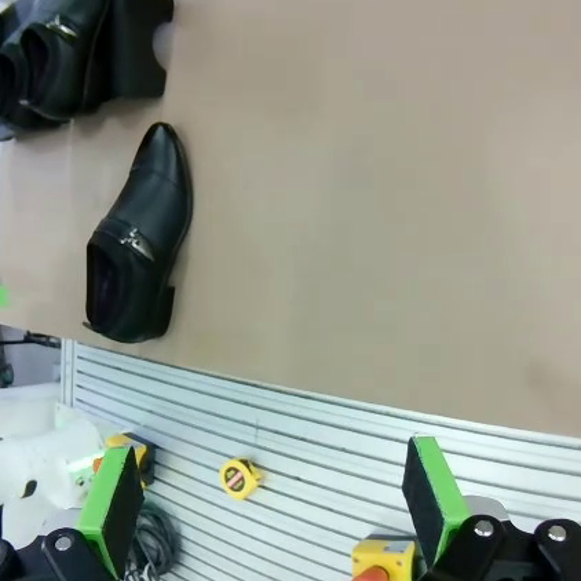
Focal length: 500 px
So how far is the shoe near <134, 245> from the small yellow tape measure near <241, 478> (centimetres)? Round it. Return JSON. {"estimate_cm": 38}
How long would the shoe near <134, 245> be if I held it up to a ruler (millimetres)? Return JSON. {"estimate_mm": 269}
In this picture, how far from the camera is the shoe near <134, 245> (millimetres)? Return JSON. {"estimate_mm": 549}
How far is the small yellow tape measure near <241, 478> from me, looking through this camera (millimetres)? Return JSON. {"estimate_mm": 713}
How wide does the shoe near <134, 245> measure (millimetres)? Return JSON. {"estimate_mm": 101}
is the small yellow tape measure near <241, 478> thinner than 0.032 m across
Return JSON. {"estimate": false}
